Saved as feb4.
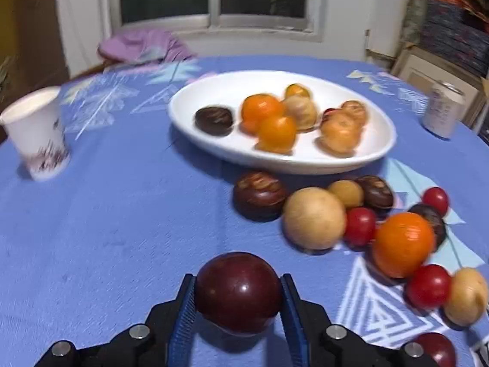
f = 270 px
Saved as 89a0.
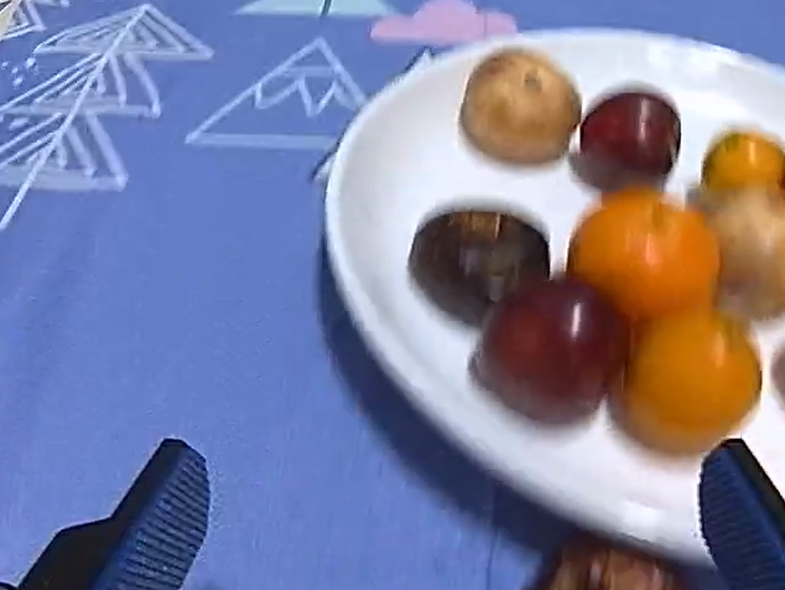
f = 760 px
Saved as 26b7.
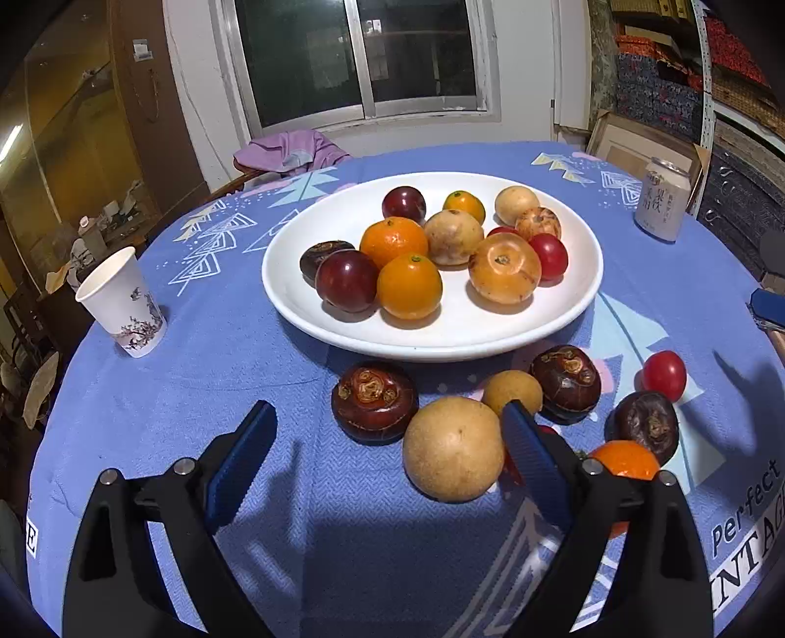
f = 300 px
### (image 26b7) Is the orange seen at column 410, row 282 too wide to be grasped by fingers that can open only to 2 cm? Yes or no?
yes

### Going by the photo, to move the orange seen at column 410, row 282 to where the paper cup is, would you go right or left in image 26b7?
left

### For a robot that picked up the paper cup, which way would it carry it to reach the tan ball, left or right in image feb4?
right

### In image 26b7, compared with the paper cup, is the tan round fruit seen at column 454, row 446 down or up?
down

